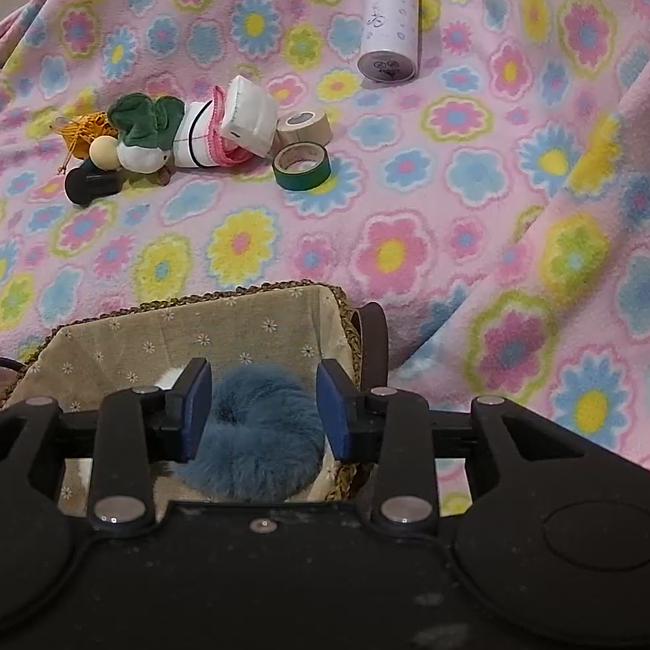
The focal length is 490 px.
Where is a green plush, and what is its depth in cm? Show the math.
Pixel: (146, 120)
Edges: (139, 172), (147, 95)
Size in the image = √((147 - 139)² + (172 - 95)²) = 77 px
Physical size ≈ 7.4 cm
Depth = focal length × physical size / size in the image = 490 × 7.4 / 77 = 47.1 cm
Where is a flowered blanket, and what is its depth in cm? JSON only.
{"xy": [510, 198], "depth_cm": 31.9}
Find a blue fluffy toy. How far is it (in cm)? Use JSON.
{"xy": [262, 437], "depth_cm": 28.3}
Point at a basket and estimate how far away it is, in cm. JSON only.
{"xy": [295, 325], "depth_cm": 33.1}
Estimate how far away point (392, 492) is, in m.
0.06
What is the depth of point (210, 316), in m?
0.34
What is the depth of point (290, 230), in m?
0.36
